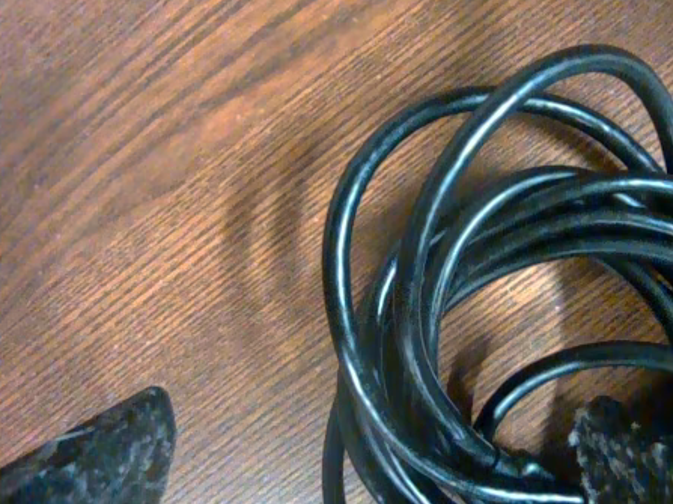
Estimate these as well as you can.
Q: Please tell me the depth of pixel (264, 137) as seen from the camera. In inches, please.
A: Maybe 5.4 inches.
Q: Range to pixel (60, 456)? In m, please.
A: Around 0.070 meters.
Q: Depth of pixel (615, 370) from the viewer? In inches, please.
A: I'd say 4.9 inches.
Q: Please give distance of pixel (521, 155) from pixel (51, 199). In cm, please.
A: 13.3 centimeters or so.
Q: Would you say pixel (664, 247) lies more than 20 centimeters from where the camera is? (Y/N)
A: N
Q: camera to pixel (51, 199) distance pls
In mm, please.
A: About 148 millimeters.
